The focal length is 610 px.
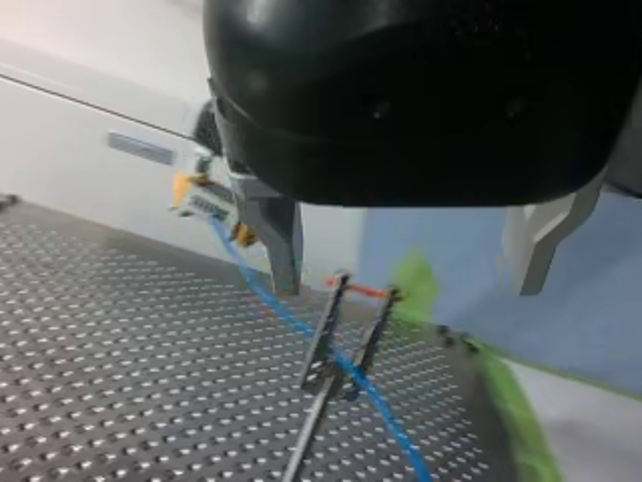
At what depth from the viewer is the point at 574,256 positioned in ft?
3.35

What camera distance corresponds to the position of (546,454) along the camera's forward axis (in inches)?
20.69

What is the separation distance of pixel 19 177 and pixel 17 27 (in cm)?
35.1

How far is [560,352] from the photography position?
0.87m

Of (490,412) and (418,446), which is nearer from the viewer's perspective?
(418,446)

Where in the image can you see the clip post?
(342, 332)

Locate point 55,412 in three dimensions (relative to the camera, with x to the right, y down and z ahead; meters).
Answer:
(-0.163, 0.106, 0.385)

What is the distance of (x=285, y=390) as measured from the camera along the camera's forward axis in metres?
0.49

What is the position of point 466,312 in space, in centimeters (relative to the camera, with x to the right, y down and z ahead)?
(22.4, 11.0, 92.3)

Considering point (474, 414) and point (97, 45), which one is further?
point (97, 45)

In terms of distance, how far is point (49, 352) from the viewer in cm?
44.1

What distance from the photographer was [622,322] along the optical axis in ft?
3.02

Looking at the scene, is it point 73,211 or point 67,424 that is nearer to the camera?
point 67,424

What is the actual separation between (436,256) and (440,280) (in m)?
0.05

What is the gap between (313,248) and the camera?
1.02m

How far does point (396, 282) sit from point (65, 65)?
0.87m

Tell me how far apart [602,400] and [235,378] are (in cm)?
45.2

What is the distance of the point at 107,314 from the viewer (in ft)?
1.68
